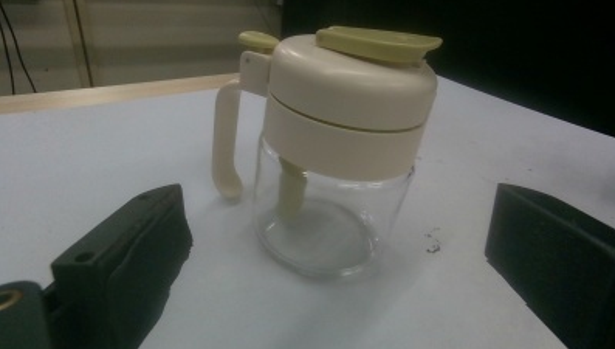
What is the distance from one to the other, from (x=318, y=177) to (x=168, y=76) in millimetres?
1495

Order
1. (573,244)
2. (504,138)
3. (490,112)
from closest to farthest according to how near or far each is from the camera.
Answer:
(573,244) → (504,138) → (490,112)

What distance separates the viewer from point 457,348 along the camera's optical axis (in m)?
0.167

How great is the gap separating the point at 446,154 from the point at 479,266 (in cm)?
15.7

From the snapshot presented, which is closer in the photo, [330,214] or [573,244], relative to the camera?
[573,244]

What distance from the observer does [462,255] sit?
226 mm

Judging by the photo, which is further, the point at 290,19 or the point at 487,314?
the point at 290,19

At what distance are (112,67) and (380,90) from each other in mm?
1471

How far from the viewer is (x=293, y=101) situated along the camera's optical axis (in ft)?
0.470

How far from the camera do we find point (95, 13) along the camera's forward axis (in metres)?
1.182

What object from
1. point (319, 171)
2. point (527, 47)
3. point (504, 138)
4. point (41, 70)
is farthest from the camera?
point (41, 70)

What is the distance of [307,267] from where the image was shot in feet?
0.616

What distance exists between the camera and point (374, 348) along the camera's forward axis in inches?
6.28

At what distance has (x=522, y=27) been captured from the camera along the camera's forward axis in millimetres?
734

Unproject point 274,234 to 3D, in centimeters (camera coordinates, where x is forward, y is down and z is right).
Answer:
(18.4, 3.3, -1.8)

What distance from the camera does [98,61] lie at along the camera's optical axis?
1.264 meters

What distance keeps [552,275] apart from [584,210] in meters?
0.298

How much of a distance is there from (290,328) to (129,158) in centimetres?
18.0

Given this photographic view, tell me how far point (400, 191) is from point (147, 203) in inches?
4.92

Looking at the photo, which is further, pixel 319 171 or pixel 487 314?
pixel 487 314

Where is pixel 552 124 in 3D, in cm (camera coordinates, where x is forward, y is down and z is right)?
(49.2, -7.2, 35.6)

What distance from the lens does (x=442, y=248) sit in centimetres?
22.7

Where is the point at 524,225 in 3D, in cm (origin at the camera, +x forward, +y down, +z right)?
(8.1, 1.2, 5.2)
